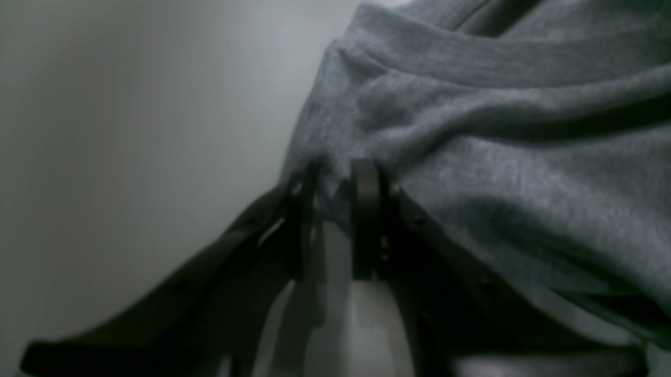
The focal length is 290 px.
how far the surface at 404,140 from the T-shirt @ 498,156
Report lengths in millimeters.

37 mm

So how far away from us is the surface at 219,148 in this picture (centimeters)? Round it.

13 cm

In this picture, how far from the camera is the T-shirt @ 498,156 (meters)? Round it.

0.11 m

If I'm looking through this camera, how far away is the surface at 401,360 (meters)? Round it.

0.13 m

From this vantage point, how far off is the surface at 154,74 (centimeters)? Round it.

13 cm

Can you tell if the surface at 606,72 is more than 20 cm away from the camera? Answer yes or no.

no

